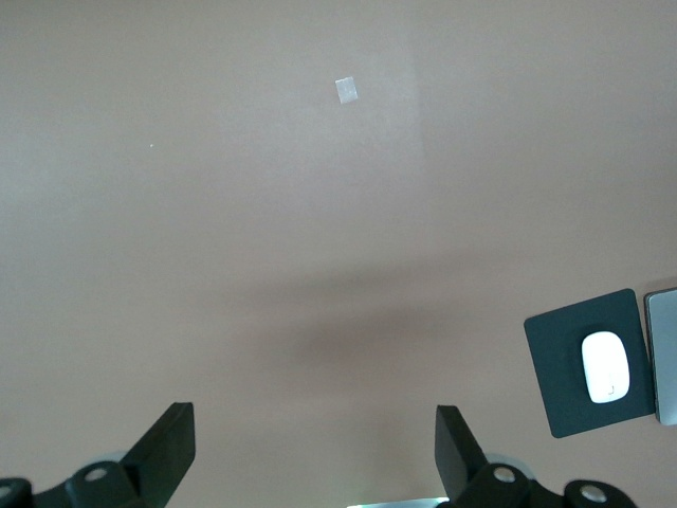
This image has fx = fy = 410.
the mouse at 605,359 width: 6 centimetres
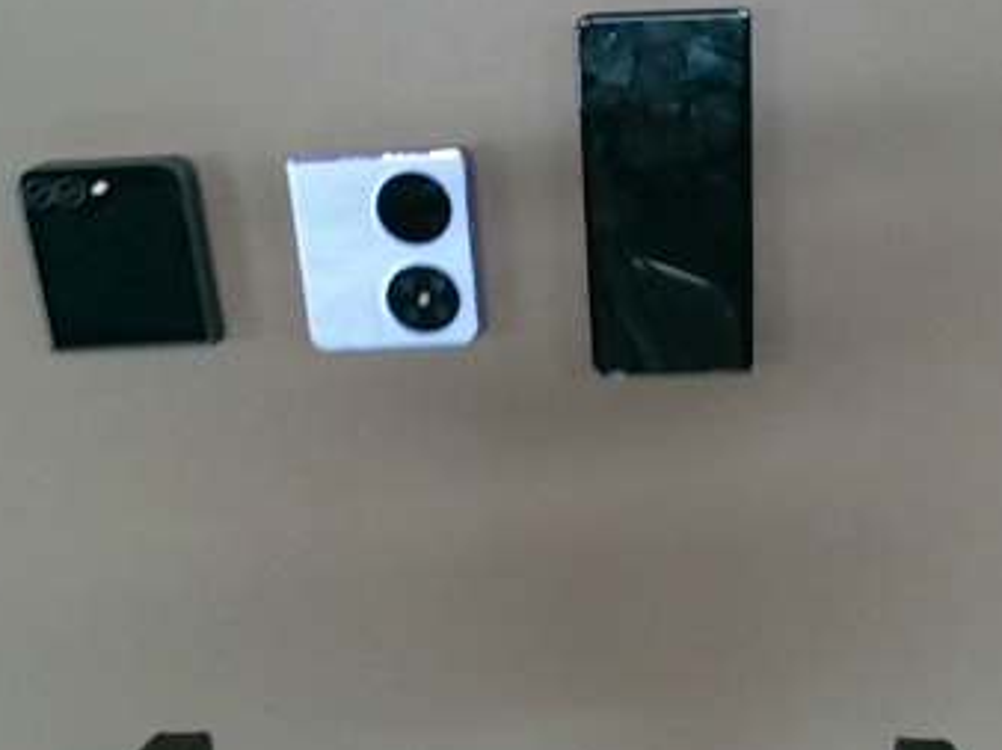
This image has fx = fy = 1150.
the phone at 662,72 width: 7 centimetres
